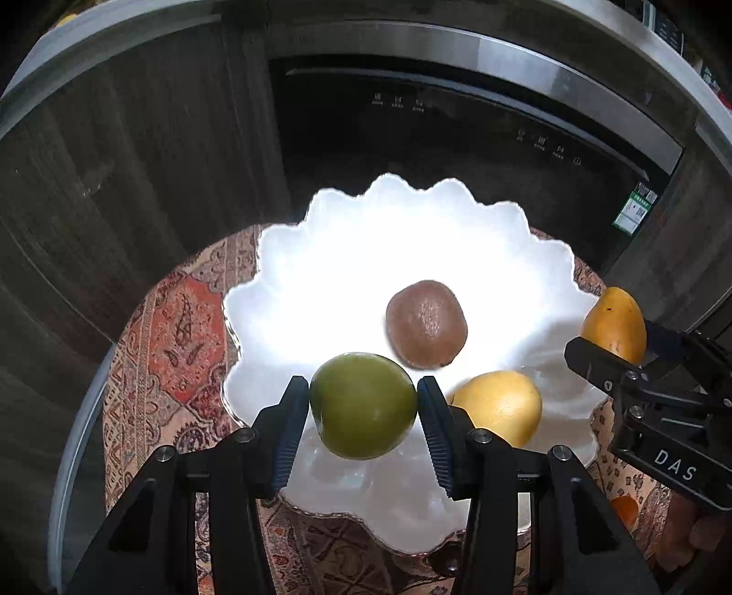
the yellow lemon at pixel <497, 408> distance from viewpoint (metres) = 0.147
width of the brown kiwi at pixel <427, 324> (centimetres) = 5.8
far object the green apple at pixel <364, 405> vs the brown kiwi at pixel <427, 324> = brown kiwi
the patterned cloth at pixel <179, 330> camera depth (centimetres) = 23.4
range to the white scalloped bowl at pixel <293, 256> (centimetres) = 21.3
